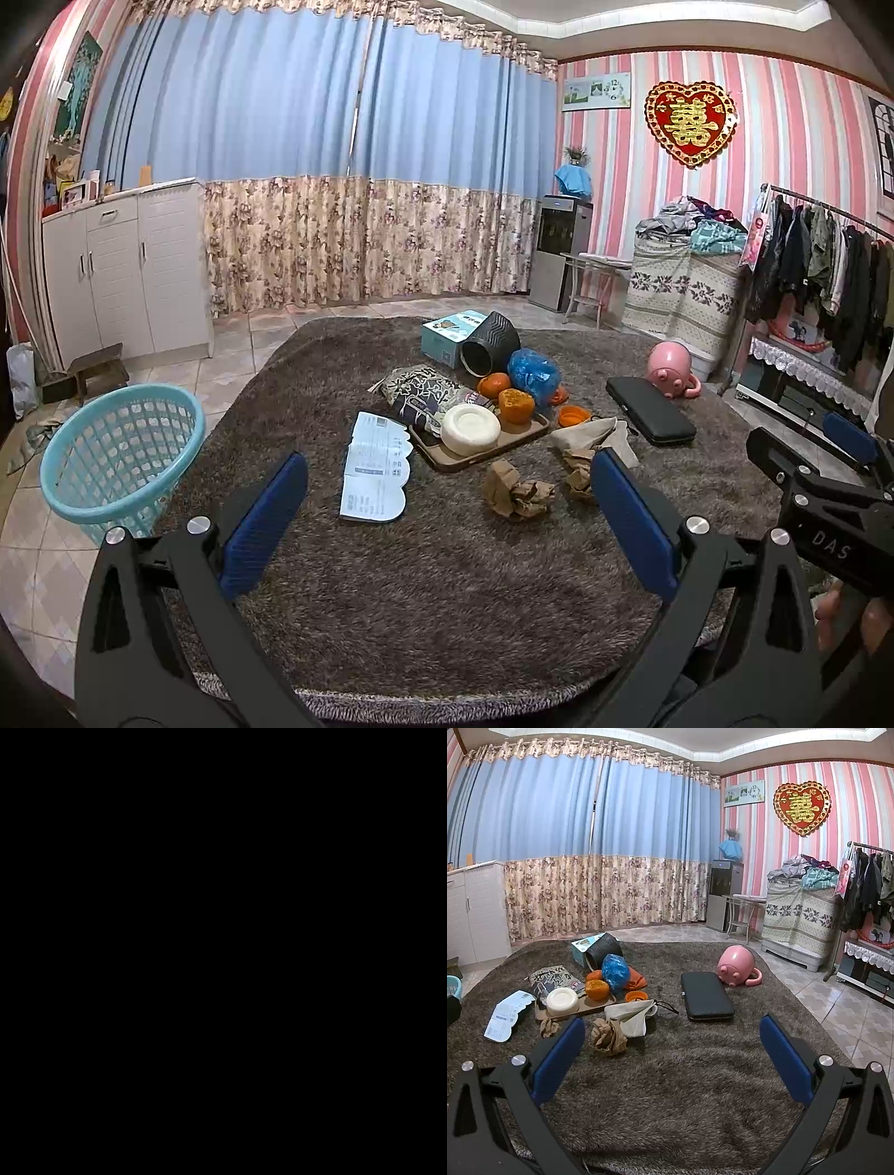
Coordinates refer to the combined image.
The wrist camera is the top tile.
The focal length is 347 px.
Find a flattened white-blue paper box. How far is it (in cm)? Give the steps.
Position in the image: (375, 466)
Edge pixels: (344, 463), (410, 473)
Size in pixels = sqrt((410 - 344)^2 + (473 - 463)^2) = 67 px
Real size: about 5.5 cm
Depth = focal length * real size / size in pixels = 347 * 5.5 / 67 = 28.5 cm
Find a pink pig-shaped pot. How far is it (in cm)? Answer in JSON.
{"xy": [671, 369], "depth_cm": 44.5}
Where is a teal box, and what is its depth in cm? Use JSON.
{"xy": [447, 336], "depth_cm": 48.0}
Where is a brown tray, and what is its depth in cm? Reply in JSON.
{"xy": [447, 457], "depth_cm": 32.1}
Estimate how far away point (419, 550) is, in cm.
22.2
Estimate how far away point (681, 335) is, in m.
1.821
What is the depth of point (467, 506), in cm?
26.6
